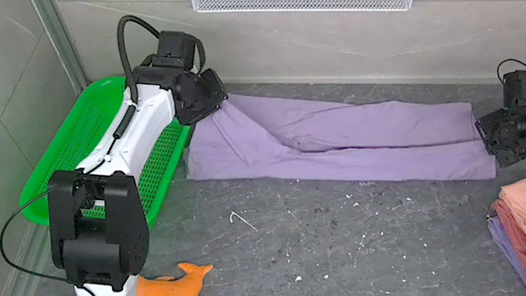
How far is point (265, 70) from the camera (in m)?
1.246
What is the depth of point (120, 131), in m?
0.593
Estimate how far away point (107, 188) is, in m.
0.534
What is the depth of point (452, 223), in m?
0.985
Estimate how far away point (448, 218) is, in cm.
99.4
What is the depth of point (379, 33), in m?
1.151
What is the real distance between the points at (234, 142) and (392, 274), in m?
0.403
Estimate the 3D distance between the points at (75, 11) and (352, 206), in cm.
75.3
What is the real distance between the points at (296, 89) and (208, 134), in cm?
30.2
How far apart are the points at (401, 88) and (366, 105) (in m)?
0.119
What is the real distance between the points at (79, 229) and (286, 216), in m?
0.494
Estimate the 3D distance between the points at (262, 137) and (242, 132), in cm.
4.3
